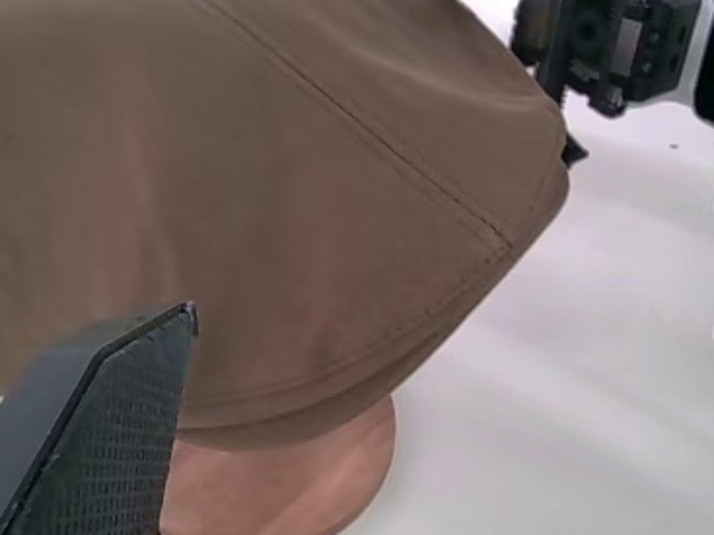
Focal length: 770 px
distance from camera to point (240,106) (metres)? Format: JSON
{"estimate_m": 0.199}
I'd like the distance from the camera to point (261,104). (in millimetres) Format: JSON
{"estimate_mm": 200}
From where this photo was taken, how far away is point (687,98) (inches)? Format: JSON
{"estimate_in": 10.4}
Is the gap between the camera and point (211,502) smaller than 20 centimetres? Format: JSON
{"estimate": false}
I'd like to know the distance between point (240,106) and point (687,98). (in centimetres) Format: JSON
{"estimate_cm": 16.1}
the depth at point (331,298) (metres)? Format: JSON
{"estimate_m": 0.202}
